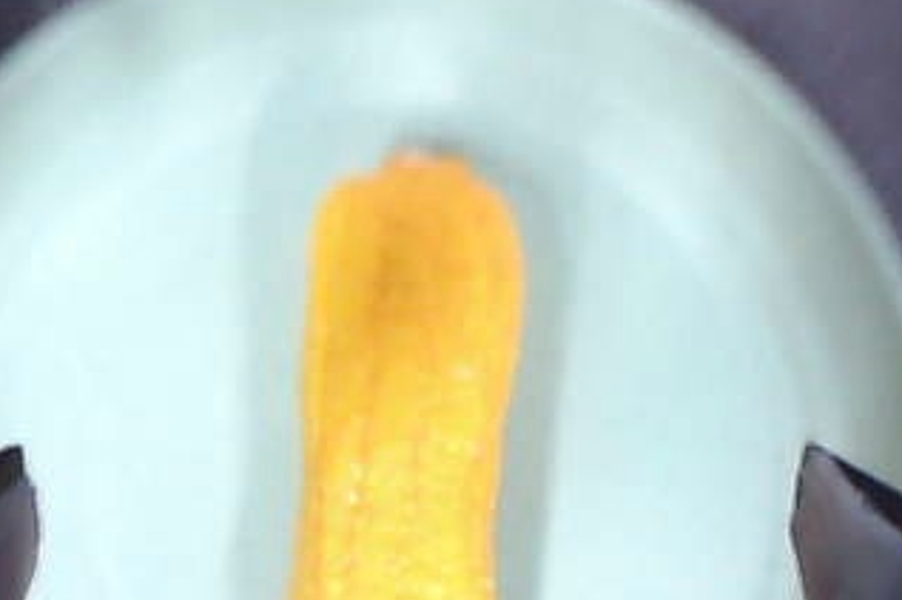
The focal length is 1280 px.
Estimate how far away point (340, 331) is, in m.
0.214
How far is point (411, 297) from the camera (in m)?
0.212
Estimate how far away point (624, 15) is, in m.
0.236
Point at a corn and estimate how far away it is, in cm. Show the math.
Position in the image: (402, 521)
Edge pixels: (293, 529), (497, 545)
Size in pixels = √((497 − 293)² + (545 − 529)²) = 205 px
Actual size ≈ 3.5 cm
Depth = focal length × actual size ÷ size in pixels = 1280 × 3.5 ÷ 205 = 21.9 cm
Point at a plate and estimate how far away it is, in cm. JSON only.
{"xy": [738, 294], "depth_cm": 24.4}
